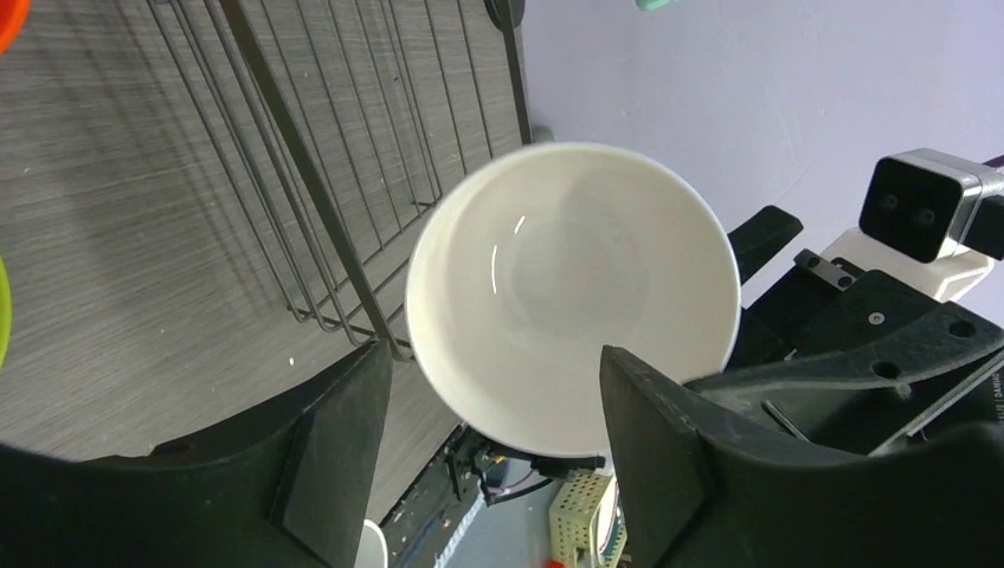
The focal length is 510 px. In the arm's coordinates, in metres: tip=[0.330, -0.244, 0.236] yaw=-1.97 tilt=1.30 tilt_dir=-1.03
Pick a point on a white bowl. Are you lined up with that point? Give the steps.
White bowl: at (573, 259)
Spot straight below the gripper: (77, 326)
Error right in the image: about 0.057 m
Error up in the image: about 0.029 m
Image right, in the arm's axes = (cos(yaw), sin(yaw)) = (cos(-1.97), sin(-1.97)) = (-0.389, -0.921)
Image up, in the arm's axes = (-sin(yaw), cos(yaw)) = (0.921, -0.389)
Move = error right * image right + error up * image up = 0.057 * (-0.389, -0.921) + 0.029 * (0.921, -0.389) = (0.005, -0.064) m
Goal = tip + move = (0.330, -0.244) + (0.005, -0.064) = (0.335, -0.308) m
Length of the move = sqrt(0.005^2 + (-0.064)^2) = 0.064 m
Lined up (within 0.02 m)? 0.064 >= 0.02, so no
